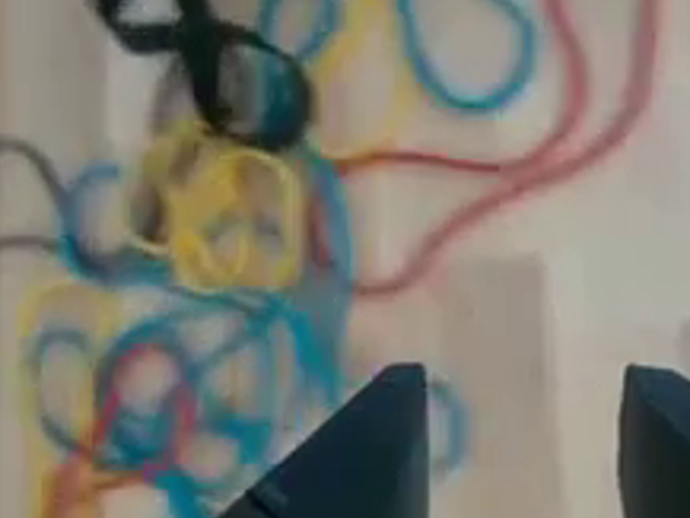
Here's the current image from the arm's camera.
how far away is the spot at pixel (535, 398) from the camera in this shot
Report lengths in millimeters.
I'd estimate 232 mm.
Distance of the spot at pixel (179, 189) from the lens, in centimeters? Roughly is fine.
The camera is 30 cm from the spot at pixel (179, 189).
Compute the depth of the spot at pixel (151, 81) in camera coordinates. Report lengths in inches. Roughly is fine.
Close to 12 in.
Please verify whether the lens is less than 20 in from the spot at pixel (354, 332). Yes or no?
Yes.
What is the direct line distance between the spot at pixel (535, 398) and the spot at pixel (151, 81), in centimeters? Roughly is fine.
~15 cm
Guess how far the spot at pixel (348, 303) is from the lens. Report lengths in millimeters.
Its depth is about 261 mm.
